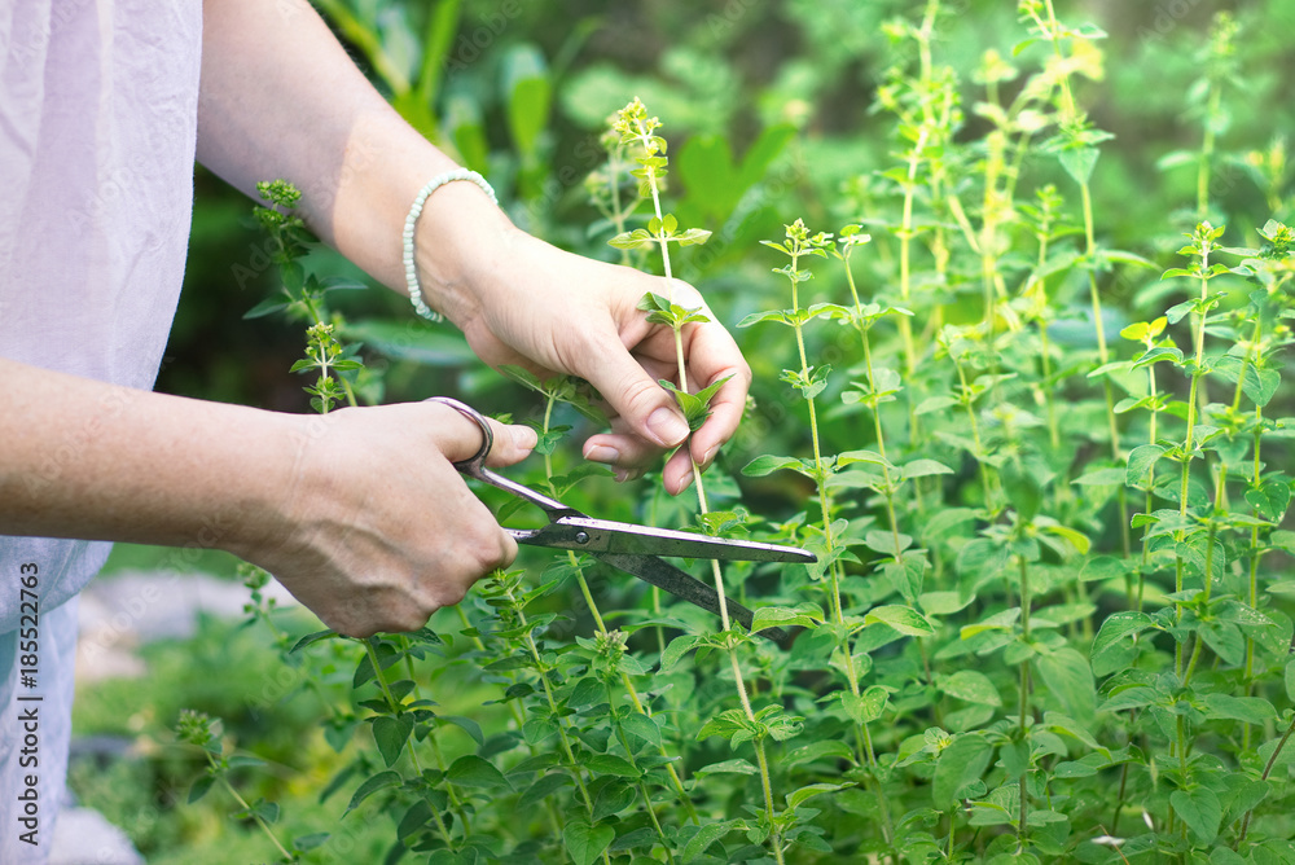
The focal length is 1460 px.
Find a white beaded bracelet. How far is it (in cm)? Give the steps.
Location: (415, 219)
Edges: (409, 301), (455, 168)
Apparent size = √((455 - 409)² + (301 - 168)²) = 141 px
True size ≈ 6.8 cm
Distance = focal length × true size / apparent size = 1460 × 6.8 / 141 = 70.4 cm
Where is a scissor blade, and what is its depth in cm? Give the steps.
Location: (652, 541)
Edges: (514, 531), (815, 557)
Apparent size = √((815 - 514)² + (557 - 531)²) = 302 px
True size ≈ 12.9 cm
Distance = focal length × true size / apparent size = 1460 × 12.9 / 302 = 62.4 cm
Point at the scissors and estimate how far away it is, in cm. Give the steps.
Location: (627, 536)
Edges: (429, 400), (790, 637)
Apparent size = √((790 - 429)² + (637 - 400)²) = 432 px
True size ≈ 18.5 cm
Distance = focal length × true size / apparent size = 1460 × 18.5 / 432 = 62.5 cm
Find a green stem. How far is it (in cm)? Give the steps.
Location: (1024, 706)
Edges: (1022, 556), (1022, 843)
Apparent size = 843 - 556 = 287 px
True size ≈ 12.6 cm
Distance = focal length × true size / apparent size = 1460 × 12.6 / 287 = 64.1 cm
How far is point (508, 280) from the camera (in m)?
0.672
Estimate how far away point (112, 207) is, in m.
0.623
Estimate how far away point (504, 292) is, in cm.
67.4
